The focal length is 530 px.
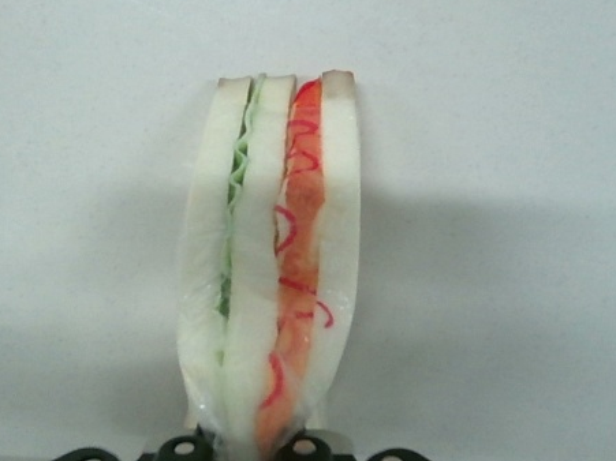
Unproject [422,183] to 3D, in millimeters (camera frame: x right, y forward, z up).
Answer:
(42, 196, 17)

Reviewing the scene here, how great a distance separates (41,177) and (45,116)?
0.022 m

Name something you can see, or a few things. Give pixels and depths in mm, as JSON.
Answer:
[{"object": "sandwich", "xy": [271, 258], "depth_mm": 140}, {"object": "tray", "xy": [25, 176], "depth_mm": 190}]

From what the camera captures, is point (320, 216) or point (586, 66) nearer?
point (320, 216)

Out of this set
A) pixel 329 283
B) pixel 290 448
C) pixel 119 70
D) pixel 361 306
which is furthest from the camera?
pixel 361 306

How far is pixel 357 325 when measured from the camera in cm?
20.9

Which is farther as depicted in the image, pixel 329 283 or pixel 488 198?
pixel 488 198

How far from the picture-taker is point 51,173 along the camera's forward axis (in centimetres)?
19.0

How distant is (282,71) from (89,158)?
0.249 feet

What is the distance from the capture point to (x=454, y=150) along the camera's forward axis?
0.194m

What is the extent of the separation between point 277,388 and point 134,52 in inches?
4.89

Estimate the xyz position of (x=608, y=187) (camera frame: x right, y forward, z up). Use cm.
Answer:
(11.3, 20.0, 1.6)

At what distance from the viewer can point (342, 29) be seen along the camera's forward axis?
18.2cm

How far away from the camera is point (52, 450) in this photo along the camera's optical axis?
21.8 centimetres

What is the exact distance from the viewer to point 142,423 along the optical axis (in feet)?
0.712

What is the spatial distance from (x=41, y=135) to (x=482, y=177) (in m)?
0.160

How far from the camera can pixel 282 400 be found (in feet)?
0.421

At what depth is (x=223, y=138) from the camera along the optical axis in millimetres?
160
